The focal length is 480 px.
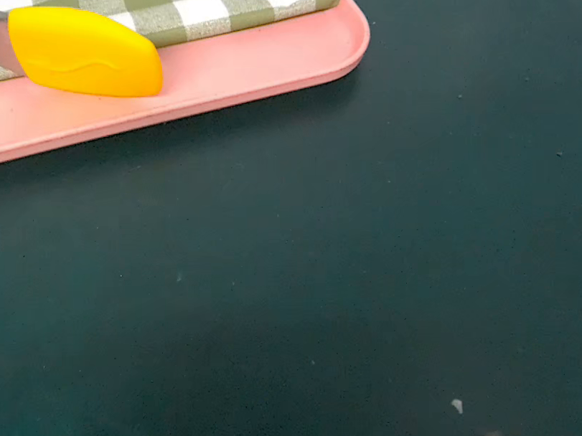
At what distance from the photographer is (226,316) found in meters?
0.185

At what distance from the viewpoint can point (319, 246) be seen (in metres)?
0.209

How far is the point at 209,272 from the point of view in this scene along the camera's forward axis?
0.636ft

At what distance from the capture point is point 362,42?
259 millimetres

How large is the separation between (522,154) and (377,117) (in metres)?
0.071

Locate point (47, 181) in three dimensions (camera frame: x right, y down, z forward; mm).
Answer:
(-110, -15, 203)

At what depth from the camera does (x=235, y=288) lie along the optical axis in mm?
192

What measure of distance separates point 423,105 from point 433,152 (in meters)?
0.031

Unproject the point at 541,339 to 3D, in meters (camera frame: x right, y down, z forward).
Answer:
(0.093, 0.042, 0.203)

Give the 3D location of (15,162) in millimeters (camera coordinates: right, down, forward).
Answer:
(-127, -24, 205)

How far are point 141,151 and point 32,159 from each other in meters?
0.050

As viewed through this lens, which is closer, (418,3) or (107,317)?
(107,317)

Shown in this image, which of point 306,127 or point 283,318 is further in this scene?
point 306,127

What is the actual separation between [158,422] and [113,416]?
0.051ft

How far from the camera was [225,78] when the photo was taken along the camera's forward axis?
0.244 m

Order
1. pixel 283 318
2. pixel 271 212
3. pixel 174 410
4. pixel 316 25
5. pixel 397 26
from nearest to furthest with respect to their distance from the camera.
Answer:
pixel 174 410
pixel 283 318
pixel 271 212
pixel 316 25
pixel 397 26

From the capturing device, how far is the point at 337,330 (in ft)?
0.623

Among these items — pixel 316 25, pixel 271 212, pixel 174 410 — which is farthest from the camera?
pixel 316 25

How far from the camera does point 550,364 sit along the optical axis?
0.649 feet

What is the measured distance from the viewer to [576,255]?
0.227 m

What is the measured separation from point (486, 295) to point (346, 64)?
12.1 cm

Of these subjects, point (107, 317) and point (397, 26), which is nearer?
point (107, 317)

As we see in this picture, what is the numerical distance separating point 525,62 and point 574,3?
0.089 m
